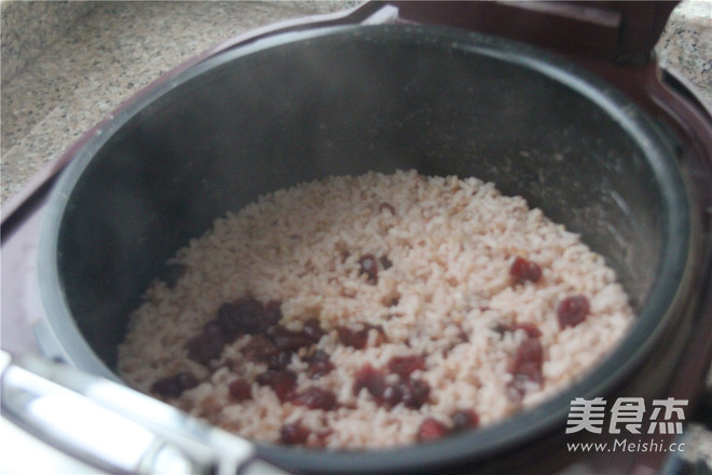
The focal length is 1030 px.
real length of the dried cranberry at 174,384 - 1.7 cm
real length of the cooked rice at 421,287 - 19.4 cm
